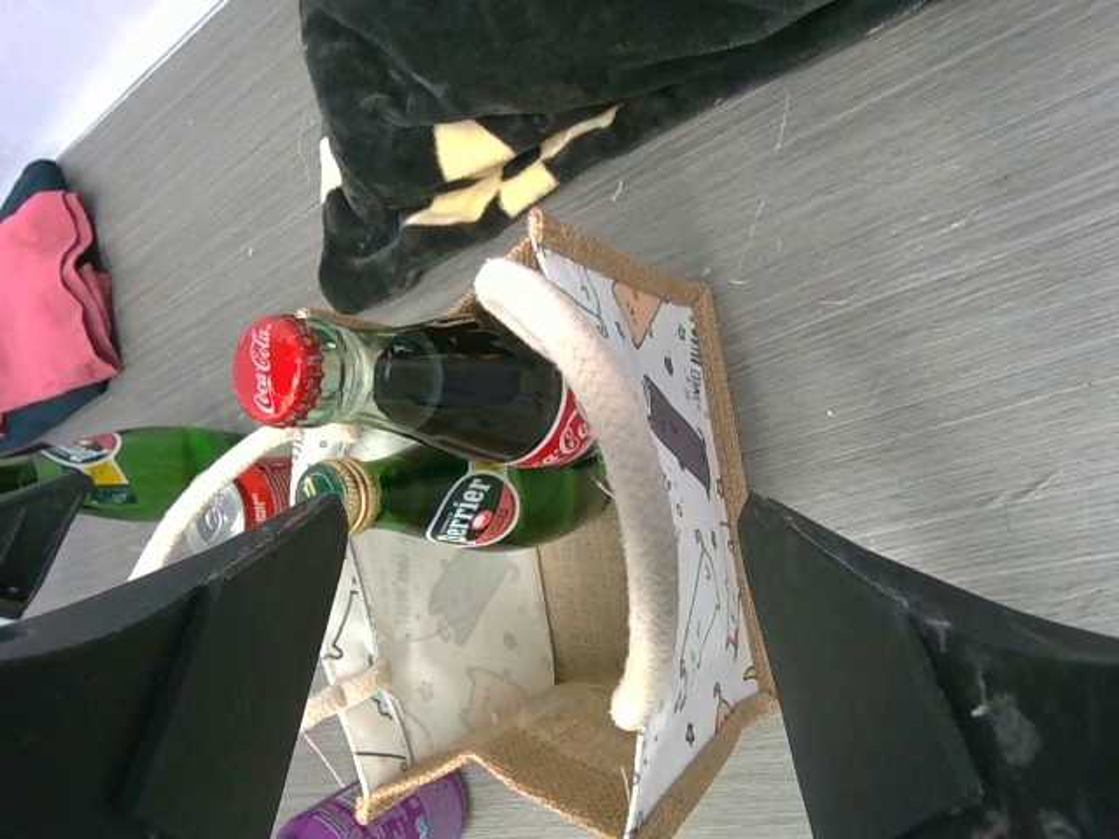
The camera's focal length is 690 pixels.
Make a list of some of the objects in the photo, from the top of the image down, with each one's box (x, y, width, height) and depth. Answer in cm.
black blanket: [301, 0, 629, 313], 36.8 cm
pink folded cloth: [0, 191, 122, 223], 61.2 cm
burlap tote bag: [133, 210, 643, 627], 14.6 cm
Coca-Cola glass bottle: [234, 313, 360, 155], 21.1 cm
green glass bottle: [297, 446, 311, 105], 26.7 cm

